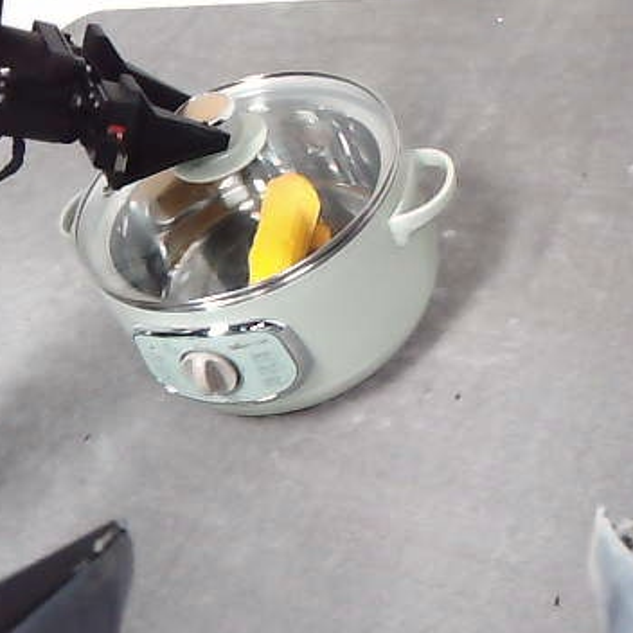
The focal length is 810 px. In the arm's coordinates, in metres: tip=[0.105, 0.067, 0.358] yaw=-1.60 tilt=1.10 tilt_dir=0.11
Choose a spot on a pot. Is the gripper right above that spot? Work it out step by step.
Pot: at (346, 326)
Going straight down, the gripper lands: below the picture
Gap right in the picture ≈ -0.085 m
Gap up in the picture ≈ 0.316 m
Picture right, in the arm's axes = (cos(yaw), sin(yaw)) = (cos(-1.60), sin(-1.60)) = (-0.029, -1.000)
Picture up, in the arm's axes = (-sin(yaw), cos(yaw)) = (1.000, -0.029)
Move = gap right × picture right + gap up × picture up = -0.085 × (-0.029, -1.000) + 0.316 × (1.000, -0.029) = (0.318, 0.076) m
Goal = tip + move = (0.105, 0.067) + (0.318, 0.076) = (0.423, 0.143) m
Length of the move = √(0.318² + 0.076²) = 0.327 m
Lined up (within 0.02 m)? 0.327 ≥ 0.02, so no
